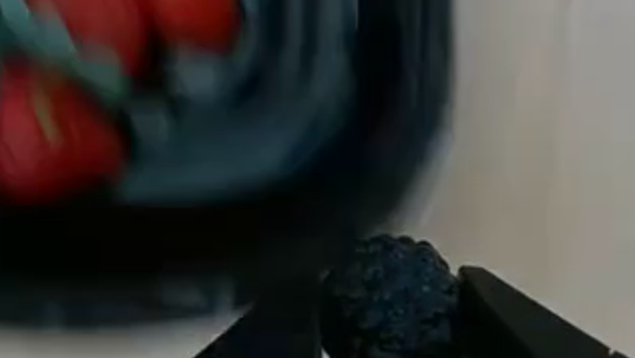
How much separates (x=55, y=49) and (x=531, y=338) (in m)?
0.118

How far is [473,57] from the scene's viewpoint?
6.89 inches

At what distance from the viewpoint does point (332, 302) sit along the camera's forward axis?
0.091m

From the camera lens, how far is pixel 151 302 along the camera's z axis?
4.94 inches

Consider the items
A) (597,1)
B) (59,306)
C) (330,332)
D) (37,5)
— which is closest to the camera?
(330,332)

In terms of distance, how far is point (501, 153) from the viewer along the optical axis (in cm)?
17.6

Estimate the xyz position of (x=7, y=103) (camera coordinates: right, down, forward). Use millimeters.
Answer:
(-69, -17, 145)

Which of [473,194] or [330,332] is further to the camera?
[473,194]

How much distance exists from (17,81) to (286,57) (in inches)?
2.46

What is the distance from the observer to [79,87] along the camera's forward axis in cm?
14.9

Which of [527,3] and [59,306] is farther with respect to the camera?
[527,3]

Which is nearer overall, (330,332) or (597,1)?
(330,332)

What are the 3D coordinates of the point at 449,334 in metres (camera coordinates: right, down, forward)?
(0.018, 0.022, 0.089)

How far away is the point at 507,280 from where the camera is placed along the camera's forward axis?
6.94 inches

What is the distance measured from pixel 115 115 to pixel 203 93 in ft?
0.071

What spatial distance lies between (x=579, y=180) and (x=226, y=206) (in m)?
0.096

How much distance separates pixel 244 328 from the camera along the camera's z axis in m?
0.081

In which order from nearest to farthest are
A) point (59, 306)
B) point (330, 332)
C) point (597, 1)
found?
point (330, 332), point (59, 306), point (597, 1)

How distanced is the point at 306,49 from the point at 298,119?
1.8 cm

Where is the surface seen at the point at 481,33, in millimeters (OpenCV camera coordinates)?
(44, -39, 175)

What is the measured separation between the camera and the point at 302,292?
9.6cm

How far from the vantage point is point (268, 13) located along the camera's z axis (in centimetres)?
16.4

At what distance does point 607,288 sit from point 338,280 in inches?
4.49
